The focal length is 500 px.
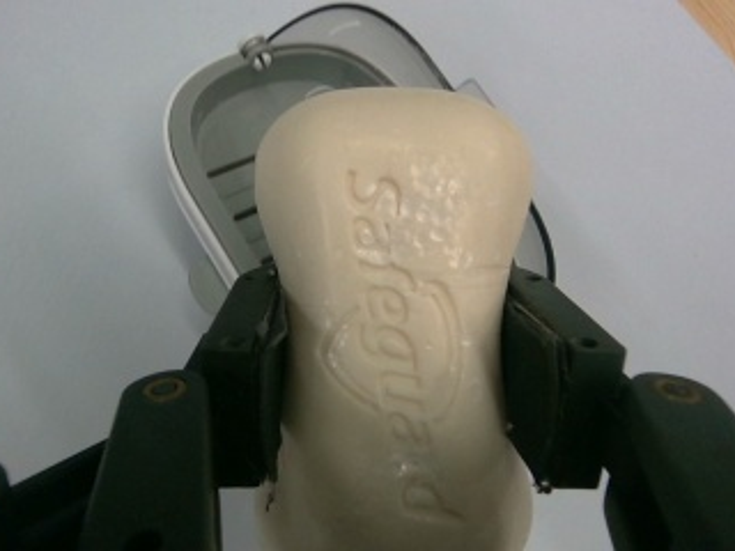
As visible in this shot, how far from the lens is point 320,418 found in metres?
0.080

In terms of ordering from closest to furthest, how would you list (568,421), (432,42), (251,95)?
(568,421) → (251,95) → (432,42)

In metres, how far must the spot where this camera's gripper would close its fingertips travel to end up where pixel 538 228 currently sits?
0.118

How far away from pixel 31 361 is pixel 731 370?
269mm

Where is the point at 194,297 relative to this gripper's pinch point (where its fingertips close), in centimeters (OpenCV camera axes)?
(-6.8, 0.2, 7.0)

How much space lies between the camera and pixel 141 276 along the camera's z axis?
18.2 centimetres

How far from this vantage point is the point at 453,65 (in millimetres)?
221

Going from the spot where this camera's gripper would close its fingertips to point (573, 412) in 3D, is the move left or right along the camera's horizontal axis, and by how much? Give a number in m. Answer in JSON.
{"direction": "right", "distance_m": 0.025}

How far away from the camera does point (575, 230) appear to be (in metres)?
0.212

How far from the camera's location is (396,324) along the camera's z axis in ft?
0.261

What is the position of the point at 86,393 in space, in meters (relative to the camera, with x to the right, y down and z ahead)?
(-0.099, 0.042, 0.171)

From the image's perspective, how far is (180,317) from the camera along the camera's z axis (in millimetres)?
181

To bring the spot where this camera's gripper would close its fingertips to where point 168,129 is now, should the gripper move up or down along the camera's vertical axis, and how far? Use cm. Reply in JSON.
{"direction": "up", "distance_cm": 4.8}

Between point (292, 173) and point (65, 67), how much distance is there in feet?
0.569

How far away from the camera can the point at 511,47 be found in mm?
227

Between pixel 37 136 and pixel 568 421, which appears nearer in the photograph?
pixel 568 421

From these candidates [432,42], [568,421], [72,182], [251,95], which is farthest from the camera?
[432,42]

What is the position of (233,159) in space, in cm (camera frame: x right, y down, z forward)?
(-4.0, -3.5, 14.7)

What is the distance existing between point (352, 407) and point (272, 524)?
1.23 inches

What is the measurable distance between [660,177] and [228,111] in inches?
7.30

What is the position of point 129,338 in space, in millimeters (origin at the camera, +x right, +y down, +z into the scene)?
(-86, 23, 177)

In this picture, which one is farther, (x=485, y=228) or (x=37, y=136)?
(x=37, y=136)

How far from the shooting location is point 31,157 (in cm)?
18.6

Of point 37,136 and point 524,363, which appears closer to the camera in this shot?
point 524,363

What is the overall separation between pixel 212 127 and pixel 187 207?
30 millimetres

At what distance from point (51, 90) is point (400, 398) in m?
0.197

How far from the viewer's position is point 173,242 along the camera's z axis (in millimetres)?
187
